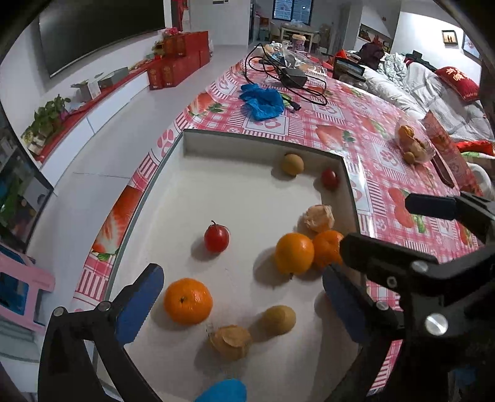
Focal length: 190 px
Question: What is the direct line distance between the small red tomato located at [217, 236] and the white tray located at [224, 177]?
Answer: The distance is about 3.5 inches.

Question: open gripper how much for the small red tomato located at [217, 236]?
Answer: It measures about 0.9 inches.

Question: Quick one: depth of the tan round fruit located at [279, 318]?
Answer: 4.8 inches.

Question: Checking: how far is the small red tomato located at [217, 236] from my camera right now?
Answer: 6.2 inches or so.

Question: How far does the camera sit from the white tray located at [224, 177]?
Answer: About 8.8 inches from the camera.

